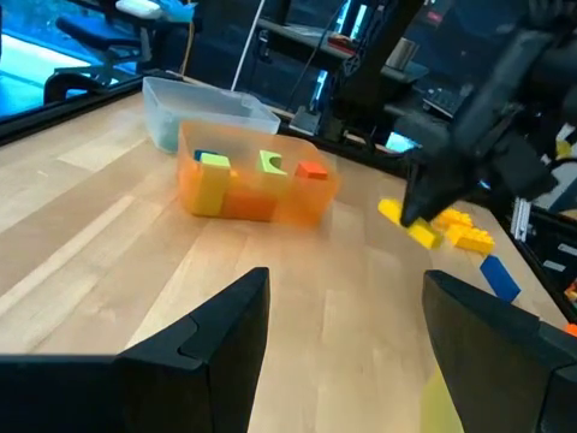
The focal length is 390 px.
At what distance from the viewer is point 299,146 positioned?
0.552 metres

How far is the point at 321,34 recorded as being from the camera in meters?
1.177

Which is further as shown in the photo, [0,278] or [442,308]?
[0,278]

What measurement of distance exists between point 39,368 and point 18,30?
415.6cm

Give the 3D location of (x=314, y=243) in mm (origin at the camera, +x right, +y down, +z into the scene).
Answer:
(31, 32, 461)

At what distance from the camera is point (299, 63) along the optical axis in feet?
3.761

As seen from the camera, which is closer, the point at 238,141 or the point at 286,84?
the point at 238,141

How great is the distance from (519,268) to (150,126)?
589 mm

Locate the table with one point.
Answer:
[364,259]

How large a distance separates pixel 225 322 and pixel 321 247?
0.394 m

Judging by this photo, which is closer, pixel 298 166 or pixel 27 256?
pixel 27 256

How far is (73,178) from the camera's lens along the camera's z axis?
429 millimetres

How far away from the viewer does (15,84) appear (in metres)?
2.865

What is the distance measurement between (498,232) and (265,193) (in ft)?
1.535

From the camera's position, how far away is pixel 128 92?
69.4 centimetres

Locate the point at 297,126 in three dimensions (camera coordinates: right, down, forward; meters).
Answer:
(0.019, -0.177, 0.773)

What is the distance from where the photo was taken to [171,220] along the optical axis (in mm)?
418

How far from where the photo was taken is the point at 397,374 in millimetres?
324
